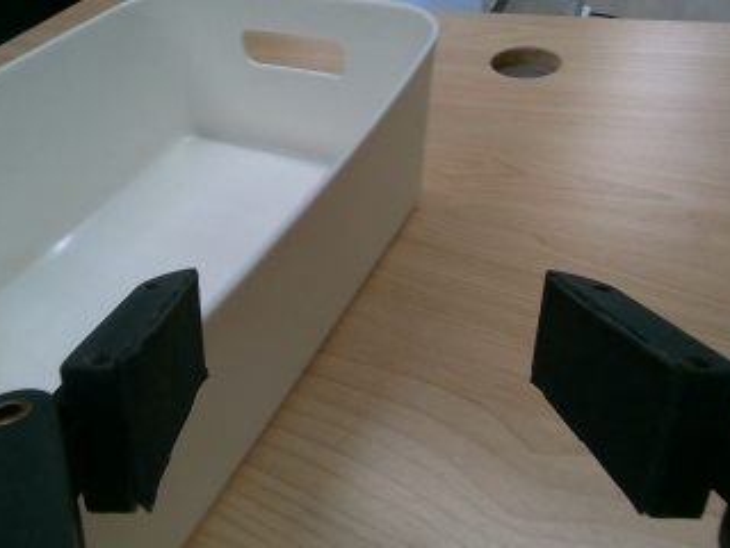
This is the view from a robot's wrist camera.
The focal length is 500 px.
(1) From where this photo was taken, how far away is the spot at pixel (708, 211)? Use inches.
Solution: It's roughly 10.3 in from the lens.
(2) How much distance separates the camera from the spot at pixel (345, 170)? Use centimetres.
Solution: It's about 16.1 cm away.
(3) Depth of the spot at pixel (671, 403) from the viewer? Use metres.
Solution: It's roughly 0.070 m from the lens.
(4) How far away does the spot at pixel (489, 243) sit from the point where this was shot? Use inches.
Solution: Looks like 10.1 in.
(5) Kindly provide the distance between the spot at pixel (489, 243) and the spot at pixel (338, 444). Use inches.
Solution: My estimate is 5.0 in.
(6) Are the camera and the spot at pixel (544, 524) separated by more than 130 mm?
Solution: Yep.
